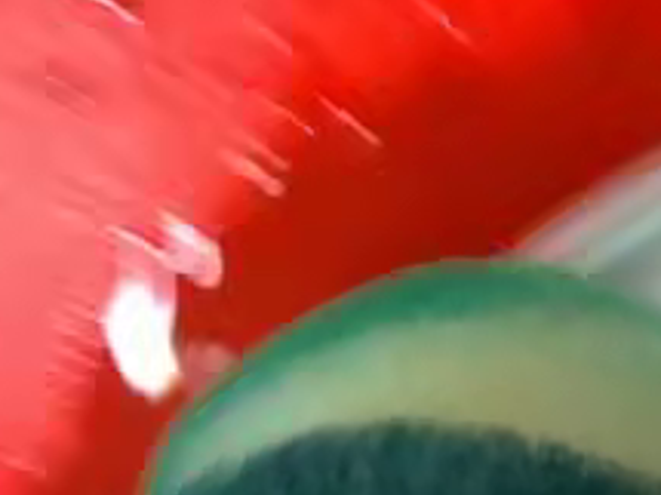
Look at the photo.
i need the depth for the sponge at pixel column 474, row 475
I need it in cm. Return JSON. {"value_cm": 7.4}
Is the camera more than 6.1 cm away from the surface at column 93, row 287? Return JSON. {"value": true}
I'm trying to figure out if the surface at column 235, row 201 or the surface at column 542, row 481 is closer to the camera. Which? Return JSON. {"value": "surface at column 542, row 481"}
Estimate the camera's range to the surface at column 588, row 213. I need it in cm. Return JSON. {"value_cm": 10.5}
